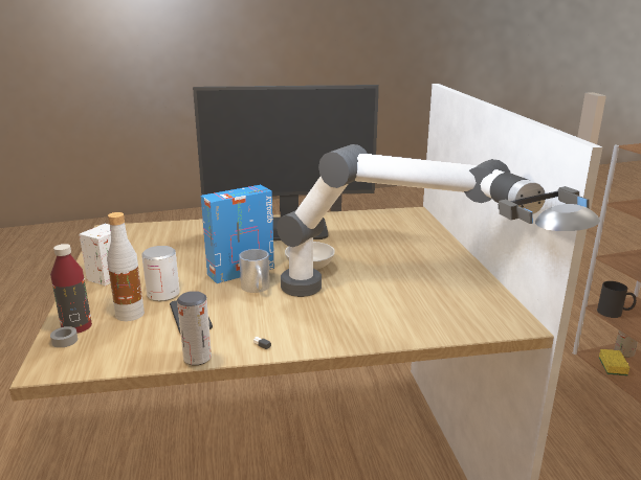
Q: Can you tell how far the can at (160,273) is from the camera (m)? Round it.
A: 1.3
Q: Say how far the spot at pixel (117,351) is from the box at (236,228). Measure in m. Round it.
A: 0.4
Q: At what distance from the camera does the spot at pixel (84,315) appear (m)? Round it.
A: 1.2
